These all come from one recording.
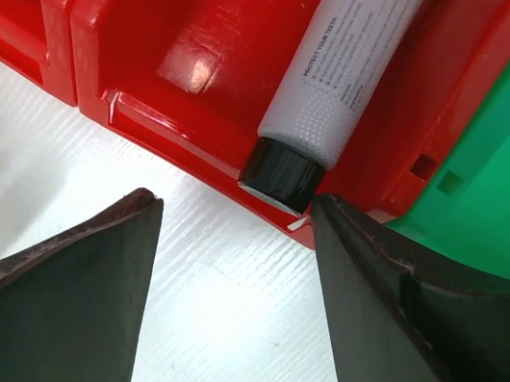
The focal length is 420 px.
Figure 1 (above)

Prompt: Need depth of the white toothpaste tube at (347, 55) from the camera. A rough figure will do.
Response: around 5 inches

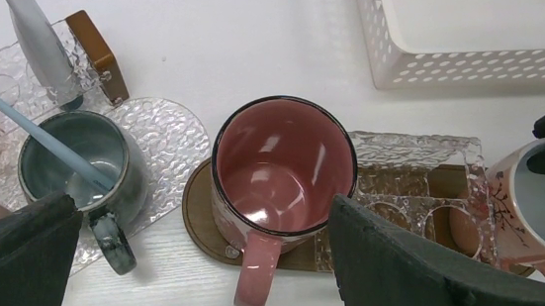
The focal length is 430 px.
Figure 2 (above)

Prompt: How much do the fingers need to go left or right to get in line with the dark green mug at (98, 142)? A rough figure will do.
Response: 4 inches left

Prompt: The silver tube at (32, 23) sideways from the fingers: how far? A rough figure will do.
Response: 5 inches left

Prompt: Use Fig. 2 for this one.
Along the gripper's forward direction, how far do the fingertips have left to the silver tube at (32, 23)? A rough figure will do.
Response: around 7 inches

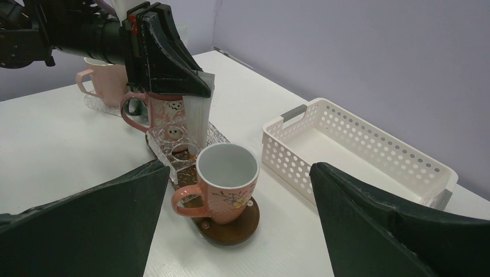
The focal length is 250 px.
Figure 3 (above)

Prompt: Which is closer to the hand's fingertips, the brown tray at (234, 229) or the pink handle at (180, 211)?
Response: the pink handle

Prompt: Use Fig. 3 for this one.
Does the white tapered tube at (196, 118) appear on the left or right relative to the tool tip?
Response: left

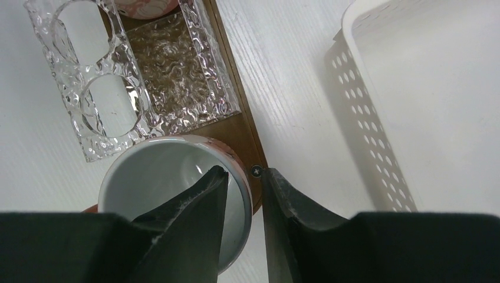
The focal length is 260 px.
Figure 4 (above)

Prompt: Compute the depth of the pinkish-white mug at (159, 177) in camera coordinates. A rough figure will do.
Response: around 7 inches

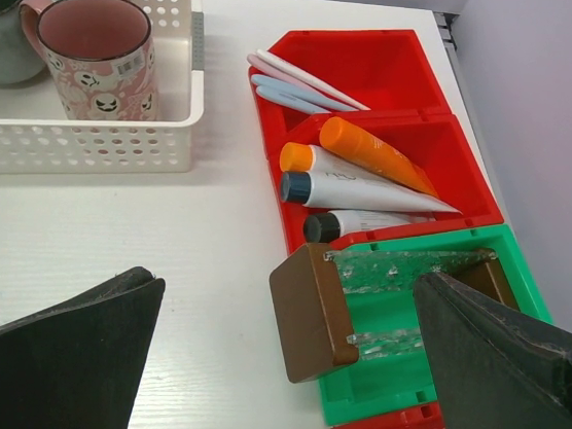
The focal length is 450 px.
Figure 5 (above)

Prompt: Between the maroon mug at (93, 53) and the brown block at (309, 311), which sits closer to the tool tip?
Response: the brown block

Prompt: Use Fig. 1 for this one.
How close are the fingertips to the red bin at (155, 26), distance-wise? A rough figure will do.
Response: around 3 inches

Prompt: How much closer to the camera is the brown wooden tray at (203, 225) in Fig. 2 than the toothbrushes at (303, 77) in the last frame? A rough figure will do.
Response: 4 inches

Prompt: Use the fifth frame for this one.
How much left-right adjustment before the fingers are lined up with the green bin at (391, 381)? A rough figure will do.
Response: 3 inches right

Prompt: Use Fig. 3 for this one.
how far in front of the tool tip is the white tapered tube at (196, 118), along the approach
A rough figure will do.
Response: around 7 inches

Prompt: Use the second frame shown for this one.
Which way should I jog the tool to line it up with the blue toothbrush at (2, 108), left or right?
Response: left

